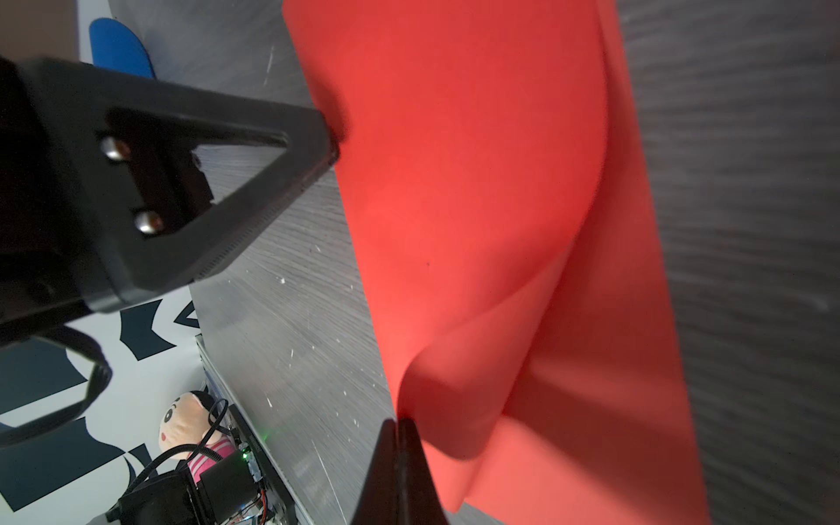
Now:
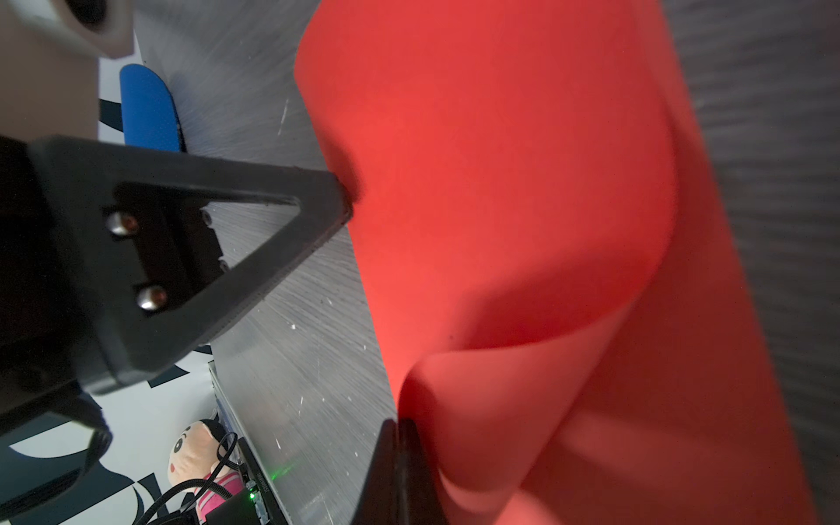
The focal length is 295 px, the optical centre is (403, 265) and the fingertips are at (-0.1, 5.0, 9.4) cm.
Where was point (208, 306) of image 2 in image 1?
[203, 233]
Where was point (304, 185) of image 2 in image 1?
[292, 121]
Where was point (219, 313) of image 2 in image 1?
[214, 241]
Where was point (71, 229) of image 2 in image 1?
[66, 149]
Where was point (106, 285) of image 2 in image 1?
[104, 206]
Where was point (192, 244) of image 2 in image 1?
[184, 182]
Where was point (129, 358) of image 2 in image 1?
[131, 276]
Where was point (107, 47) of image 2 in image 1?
out of view
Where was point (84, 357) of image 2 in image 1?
[87, 276]
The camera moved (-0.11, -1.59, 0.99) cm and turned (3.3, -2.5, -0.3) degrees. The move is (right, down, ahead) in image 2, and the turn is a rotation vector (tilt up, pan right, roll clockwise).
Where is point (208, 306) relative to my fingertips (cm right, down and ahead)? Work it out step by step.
Same point in image 1: (203, 233)
Lens distortion: small
Corrected for the turn = (203, 233) rotated by (-3.3, 2.5, 0.3) degrees = (222, 250)
Shift in y = 250 - 306 = -56 px
Pixels from centre = 250 - 265 = -15 px
Depth = (focal length · move down - pixels from centre · move ahead) / shift = (295 · (-1.59) - (-15) · 0.99) / (-56) = (-469.05 - (-14.85)) / (-56) = -454.2 / (-56) = 8.1 cm
Right of the camera = (x - centre x) · depth / focal length = (208 - 403) · 8.1 / 295 = -5.4 cm
Down from the camera = (y - centre y) · depth / focal length = (306 - 265) · 8.1 / 295 = 1.1 cm
From the fingertips = (right, down, depth) - fingertips = (-5.4, 1.1, 8.1) - (-0.1, 5.0, 9.4) = (-5.3, -3.9, -1.3) cm
Is that point where the fingertips would close? no
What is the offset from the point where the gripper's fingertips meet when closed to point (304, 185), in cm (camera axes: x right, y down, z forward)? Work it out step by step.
Same point in image 1: (292, 121)
Lens distortion: small, but non-square pixels can throw off triangulation
Depth ≈ 9.4 cm
Right of the camera = (x - centre x) · depth / focal length = (304 - 403) · 9.4 / 295 = -3.2 cm
Down from the camera = (y - centre y) · depth / focal length = (185 - 265) · 9.4 / 295 = -2.5 cm
From the fingertips = (right, down, depth) - fingertips = (-3.2, -2.5, 9.4) - (-0.1, 5.0, 9.4) = (-3.1, -7.5, 0.0) cm
Is that point where the fingertips would close? no
